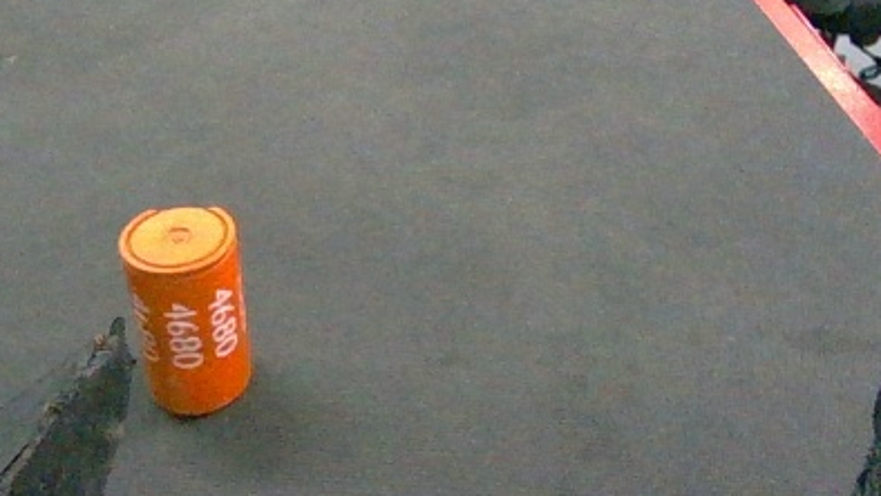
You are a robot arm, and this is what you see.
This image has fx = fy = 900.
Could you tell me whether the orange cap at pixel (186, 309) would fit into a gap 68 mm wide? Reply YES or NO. YES
